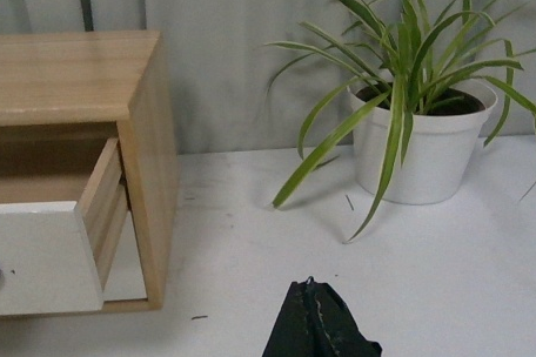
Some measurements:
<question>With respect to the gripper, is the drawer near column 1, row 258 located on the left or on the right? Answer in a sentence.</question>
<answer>Relative to my fingers, the drawer near column 1, row 258 is on my left.</answer>
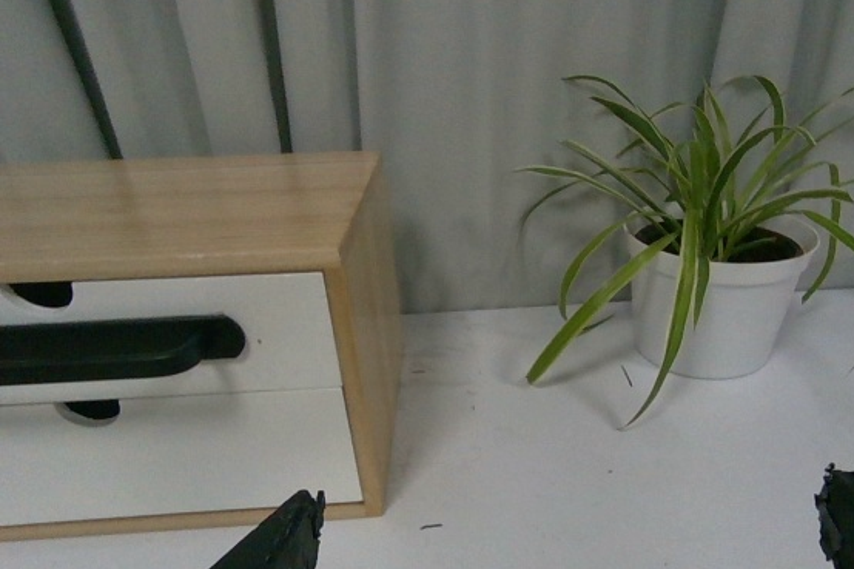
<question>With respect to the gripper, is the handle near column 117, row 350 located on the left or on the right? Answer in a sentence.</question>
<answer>Relative to my fingers, the handle near column 117, row 350 is on my left.</answer>
